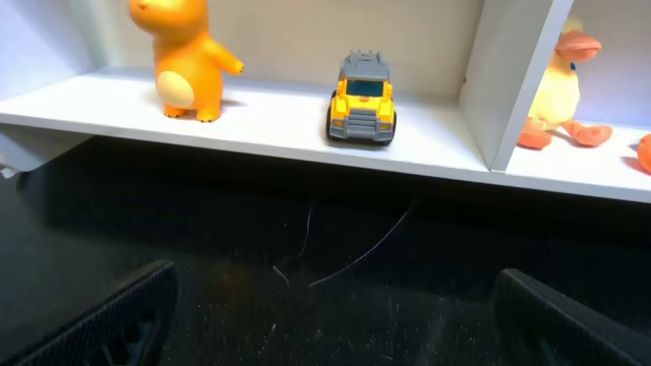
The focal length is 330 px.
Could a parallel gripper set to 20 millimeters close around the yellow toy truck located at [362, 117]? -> Nope
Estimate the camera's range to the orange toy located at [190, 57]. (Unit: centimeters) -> About 30.9 centimeters
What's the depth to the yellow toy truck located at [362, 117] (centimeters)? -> About 28.4 centimeters
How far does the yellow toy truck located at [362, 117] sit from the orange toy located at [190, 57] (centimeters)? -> About 17.2 centimeters
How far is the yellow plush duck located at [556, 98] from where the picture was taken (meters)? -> About 0.316 meters
